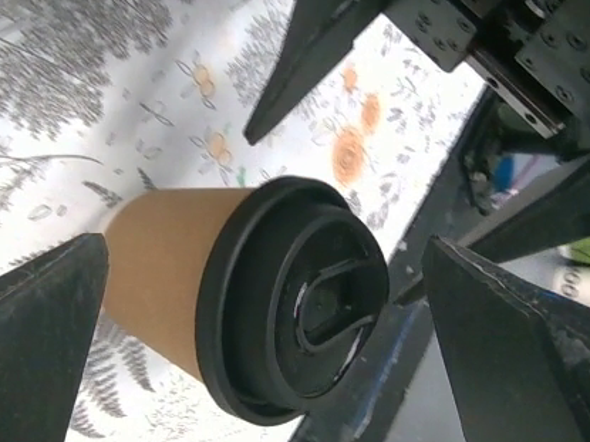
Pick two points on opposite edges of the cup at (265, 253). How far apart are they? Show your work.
Physical size ≈ 8.0 cm
Edges: (177, 364), (322, 183)
Apparent size = √((322 − 177)² + (364 − 183)²) = 232 px
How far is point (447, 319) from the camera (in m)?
0.132
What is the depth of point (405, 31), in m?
0.229
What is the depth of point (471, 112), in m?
0.555
